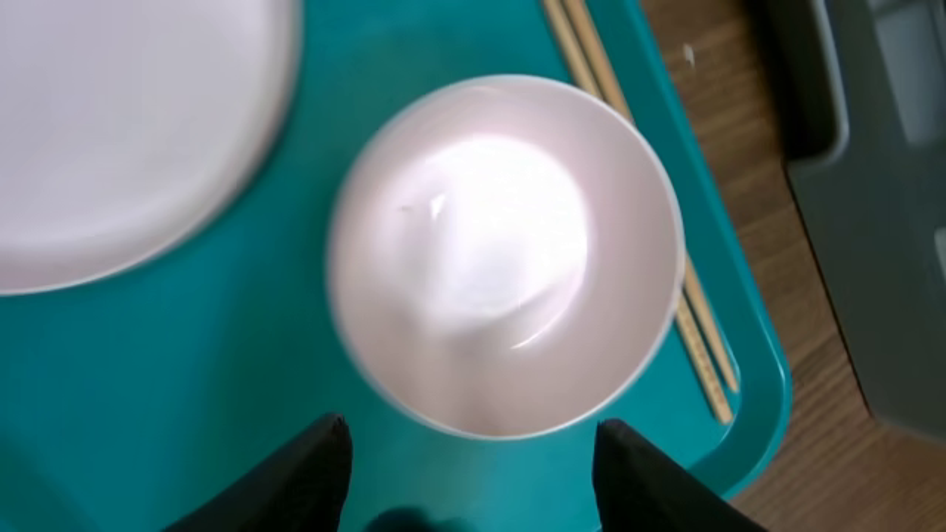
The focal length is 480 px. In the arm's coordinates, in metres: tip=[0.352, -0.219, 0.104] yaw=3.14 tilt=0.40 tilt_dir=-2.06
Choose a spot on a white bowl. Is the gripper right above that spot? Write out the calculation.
White bowl: pixel (507, 253)
Where the gripper would land: (420, 322)
Offset right in the image ≈ 0.036 m
Offset up in the image ≈ 0.029 m
Image right, in the arm's axes = (cos(yaw), sin(yaw)) = (cos(3.14), sin(3.14)) = (-1.000, 0.002)
Image up, in the arm's axes = (-sin(yaw), cos(yaw)) = (-0.002, -1.000)
Move = offset right × image right + offset up × image up = 0.036 × (-1.000, 0.002) + 0.029 × (-0.002, -1.000) = (-0.036, -0.029) m
Target = tip + move = (0.352, -0.219) + (-0.036, -0.029) = (0.316, -0.248) m
Distance to move = √((-0.036)² + (-0.029)²) = 0.046 m
Lined up (within 0.02 m)? 0.046 ≥ 0.02, so no
